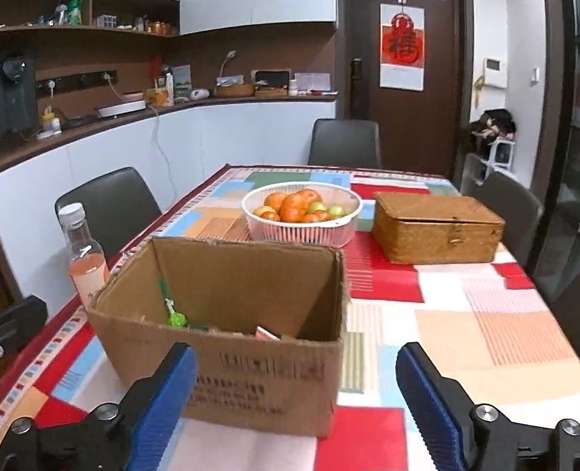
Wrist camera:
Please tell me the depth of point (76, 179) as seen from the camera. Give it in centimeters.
About 104.0 centimeters.
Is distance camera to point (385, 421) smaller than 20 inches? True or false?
True.
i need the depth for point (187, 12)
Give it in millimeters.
About 1715 millimeters.
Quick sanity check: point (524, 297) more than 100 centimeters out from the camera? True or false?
False.
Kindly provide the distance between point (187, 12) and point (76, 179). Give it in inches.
About 56.7 inches.
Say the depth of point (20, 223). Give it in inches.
About 31.0 inches.
